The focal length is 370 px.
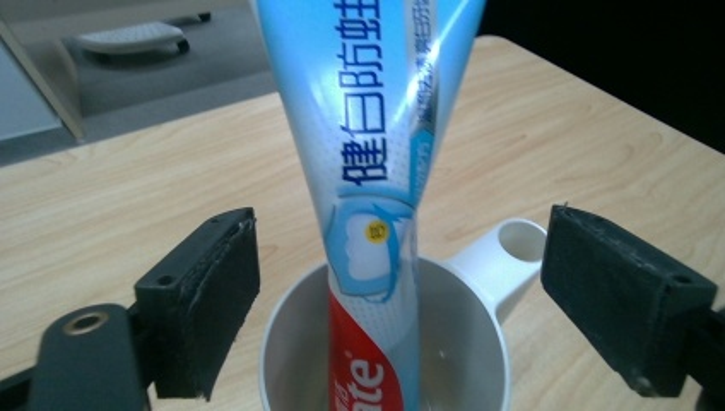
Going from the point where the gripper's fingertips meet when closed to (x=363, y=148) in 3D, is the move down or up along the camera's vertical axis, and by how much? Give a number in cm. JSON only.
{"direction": "up", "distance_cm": 1.9}

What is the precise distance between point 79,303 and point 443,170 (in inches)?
10.80

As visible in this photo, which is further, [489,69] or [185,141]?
[489,69]

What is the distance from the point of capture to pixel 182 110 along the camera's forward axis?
4.535 feet

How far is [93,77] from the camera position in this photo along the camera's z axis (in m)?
1.522

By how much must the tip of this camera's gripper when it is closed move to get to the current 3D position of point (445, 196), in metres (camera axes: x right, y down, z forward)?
(0.056, -0.014, 0.181)

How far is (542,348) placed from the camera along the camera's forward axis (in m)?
0.211

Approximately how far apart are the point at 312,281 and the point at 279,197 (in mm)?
172

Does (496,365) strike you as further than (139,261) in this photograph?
No

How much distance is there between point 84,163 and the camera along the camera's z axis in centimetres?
31.3

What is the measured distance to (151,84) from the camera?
149.9 cm

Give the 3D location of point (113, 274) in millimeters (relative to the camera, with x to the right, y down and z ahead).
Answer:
(-161, 46, 240)

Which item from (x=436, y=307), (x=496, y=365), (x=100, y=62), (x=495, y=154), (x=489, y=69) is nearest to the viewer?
(x=496, y=365)

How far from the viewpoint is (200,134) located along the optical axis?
0.342 m

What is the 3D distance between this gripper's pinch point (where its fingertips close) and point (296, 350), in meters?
0.059

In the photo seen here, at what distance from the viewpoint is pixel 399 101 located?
0.271 ft

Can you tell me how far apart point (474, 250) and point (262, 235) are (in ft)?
0.550

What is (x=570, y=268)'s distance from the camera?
0.085 m

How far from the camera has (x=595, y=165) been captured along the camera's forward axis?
321 millimetres

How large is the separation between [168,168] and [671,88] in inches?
45.24

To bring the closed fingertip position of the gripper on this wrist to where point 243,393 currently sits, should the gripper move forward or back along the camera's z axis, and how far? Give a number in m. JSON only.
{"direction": "forward", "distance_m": 0.081}

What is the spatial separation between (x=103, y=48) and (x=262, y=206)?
1707mm

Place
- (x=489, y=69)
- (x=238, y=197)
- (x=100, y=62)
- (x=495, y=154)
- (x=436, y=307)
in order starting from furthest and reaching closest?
(x=100, y=62) > (x=489, y=69) > (x=495, y=154) > (x=238, y=197) > (x=436, y=307)

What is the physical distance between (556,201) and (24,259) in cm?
38.5

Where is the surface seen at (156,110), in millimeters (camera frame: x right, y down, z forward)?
(-766, -353, 1378)

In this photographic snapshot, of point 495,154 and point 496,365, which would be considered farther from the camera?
point 495,154

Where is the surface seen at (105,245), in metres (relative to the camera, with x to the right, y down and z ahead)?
(-0.178, 0.029, 0.256)
